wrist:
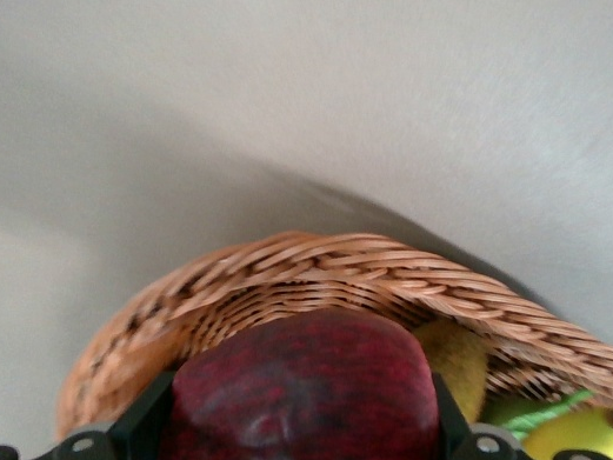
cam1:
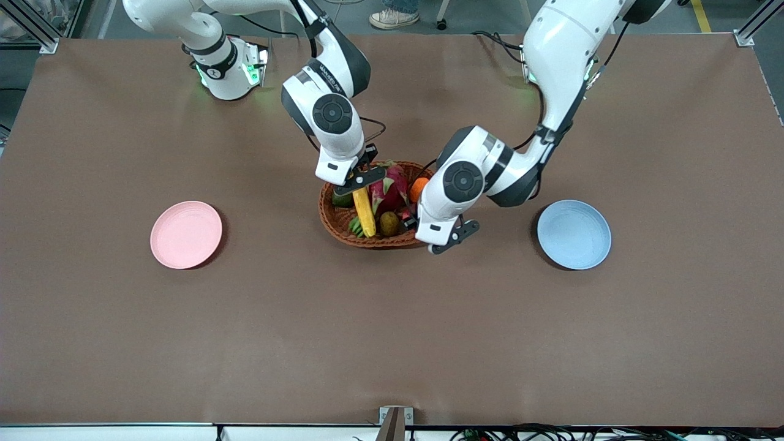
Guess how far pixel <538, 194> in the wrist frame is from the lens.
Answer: Close to 9.2 inches.
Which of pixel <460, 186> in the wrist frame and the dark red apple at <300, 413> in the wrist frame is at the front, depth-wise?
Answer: Looks like the dark red apple at <300, 413> in the wrist frame.
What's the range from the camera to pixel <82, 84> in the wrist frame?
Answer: 8.6 inches, roughly.
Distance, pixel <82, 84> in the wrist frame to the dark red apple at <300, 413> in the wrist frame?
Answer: ~7.3 inches
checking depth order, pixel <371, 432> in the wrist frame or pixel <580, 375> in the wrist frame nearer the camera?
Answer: Pixel <371, 432> in the wrist frame is nearer the lens.
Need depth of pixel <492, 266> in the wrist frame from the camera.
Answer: Roughly 9.8 inches from the viewpoint.
